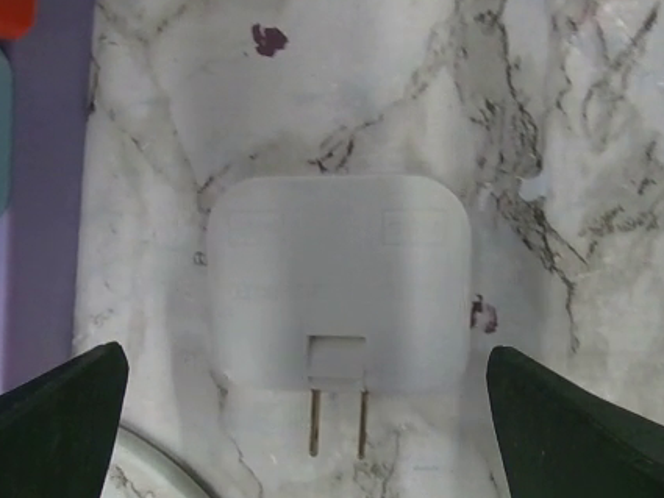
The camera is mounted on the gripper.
What's the range from the camera to point <539, 25>? No need to be exact. In this image, the depth of point <539, 25> is roughly 15 centimeters.
Point <325, 409>: less than 30 centimeters from camera? yes
the depth at point <611, 269>? No need to be exact. The estimated depth of point <611, 269> from the camera is 15 centimeters.
how far between point <611, 269> and point <349, 381>
No need to be exact. The Euclidean distance from point <611, 269> to point <349, 381> measures 7 centimeters.
What's the range from the camera to point <349, 381>? No need to be exact. Relative to the camera, point <349, 381> sits at a depth of 16 centimeters.
Distance from point <539, 25> to point <524, 211>? No need to be exact. Measured point to point, point <524, 211> and point <539, 25> are 4 centimeters apart.
What depth would a depth sensor at the camera report for point <336, 261>? No need to be exact. From where the picture was taken, point <336, 261> is about 16 centimeters away.
